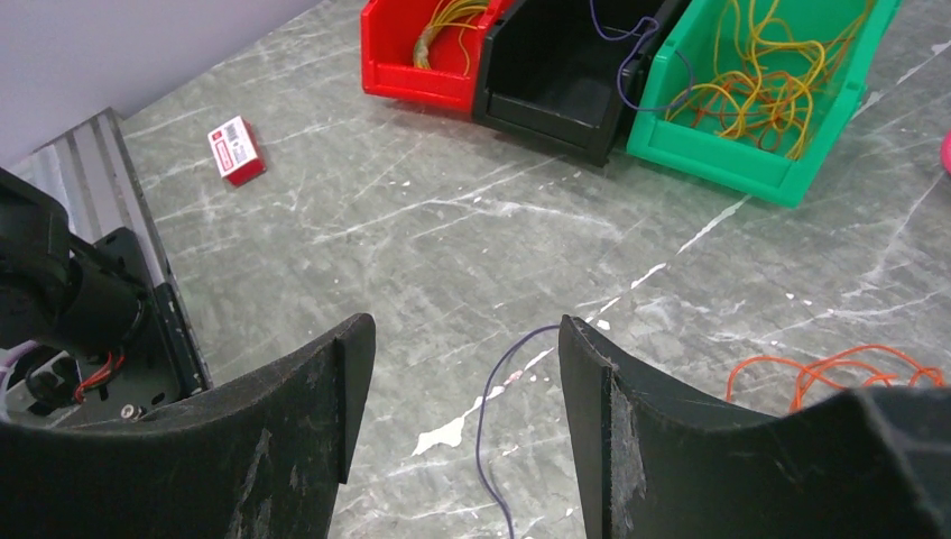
Prompt: Teleop here, how wide is the small red box so I can set the jaws (centimeters)? Roughly is fine.
Response: 4 centimetres

Prompt: closer to camera: the black bin near (x=538, y=112) or the small red box?
Response: The black bin

Prompt: Is it the green bin near (x=718, y=163) or the red bin near (x=415, y=79) that's farther from the camera?
Response: The red bin

